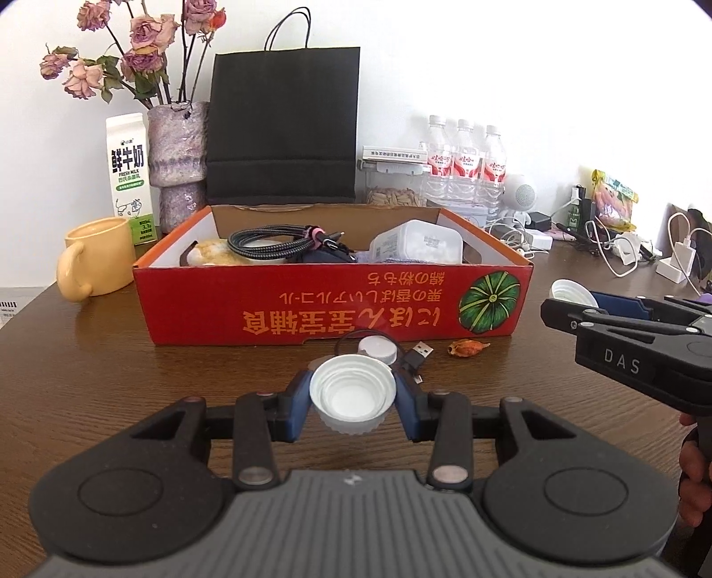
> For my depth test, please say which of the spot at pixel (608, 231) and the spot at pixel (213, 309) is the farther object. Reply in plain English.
The spot at pixel (608, 231) is more distant.
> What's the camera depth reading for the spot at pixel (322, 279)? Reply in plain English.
Estimated at 23.1 cm.
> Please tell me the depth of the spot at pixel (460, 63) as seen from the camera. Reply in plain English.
I'd estimate 53.5 cm.
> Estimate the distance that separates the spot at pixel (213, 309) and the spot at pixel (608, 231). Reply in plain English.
Roughly 85.8 cm.
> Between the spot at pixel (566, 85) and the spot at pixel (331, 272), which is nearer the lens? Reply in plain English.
The spot at pixel (331, 272) is closer to the camera.
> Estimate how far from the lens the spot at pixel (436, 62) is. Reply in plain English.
53.5 cm from the camera.
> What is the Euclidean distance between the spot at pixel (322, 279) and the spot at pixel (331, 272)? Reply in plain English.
Best guess: 0.8 cm.
